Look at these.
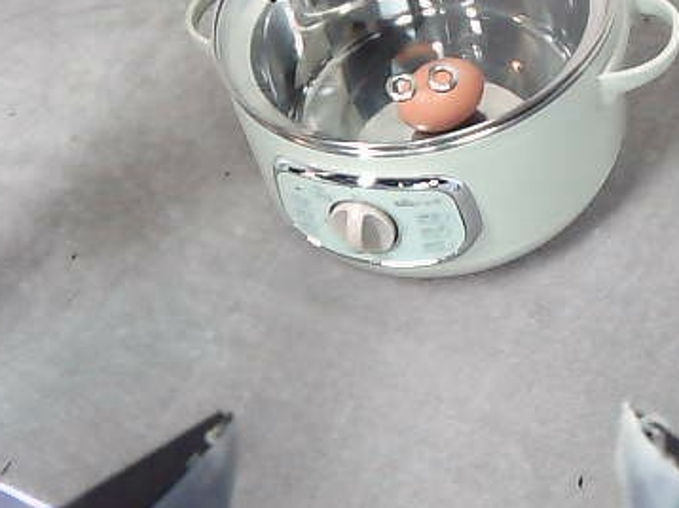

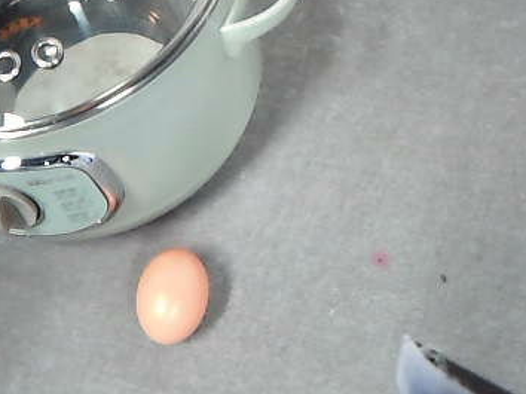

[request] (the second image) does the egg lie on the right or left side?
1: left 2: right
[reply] 1: left
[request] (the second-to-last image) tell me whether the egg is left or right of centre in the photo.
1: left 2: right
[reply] 2: right
